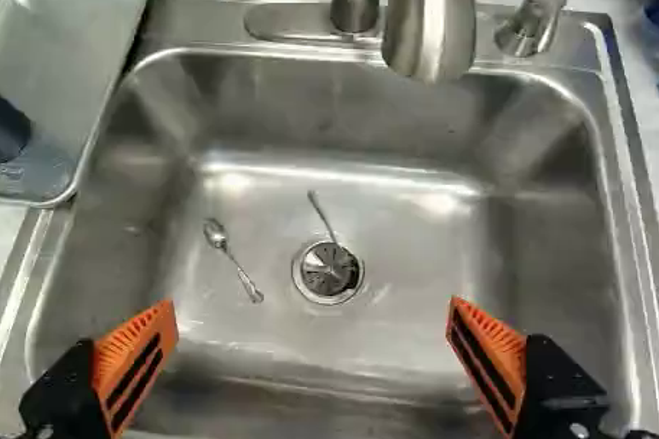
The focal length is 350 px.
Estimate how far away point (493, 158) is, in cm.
48.9
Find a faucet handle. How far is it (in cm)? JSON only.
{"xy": [534, 18], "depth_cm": 35.9}
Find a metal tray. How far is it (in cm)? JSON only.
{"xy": [56, 18], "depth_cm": 43.2}
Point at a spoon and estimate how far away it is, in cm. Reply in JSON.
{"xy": [219, 237], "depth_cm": 54.7}
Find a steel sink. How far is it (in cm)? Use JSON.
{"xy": [411, 214], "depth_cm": 55.7}
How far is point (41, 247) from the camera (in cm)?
33.3
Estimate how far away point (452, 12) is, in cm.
17.3
